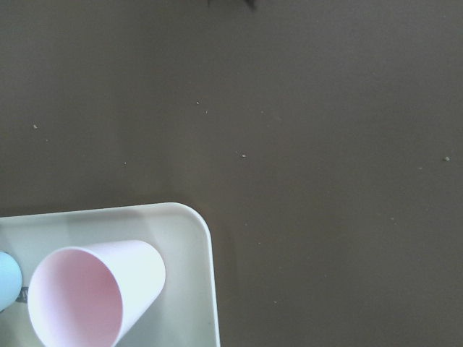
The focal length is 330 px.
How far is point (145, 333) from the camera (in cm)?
30.1
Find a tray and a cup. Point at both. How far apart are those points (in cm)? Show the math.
Tray: pixel (181, 319), depth ≈ 29.3 cm
Cup: pixel (73, 276), depth ≈ 26.1 cm
Offset across the image ≈ 9.3 cm
Depth offset = 29.3 − 26.1 = 3.2 cm
Straight-line distance = √(offset across the image² + depth offset²) = √(9.3² + 3.2²) = 9.8 cm
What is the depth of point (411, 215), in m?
0.249
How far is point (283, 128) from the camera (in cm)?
27.3
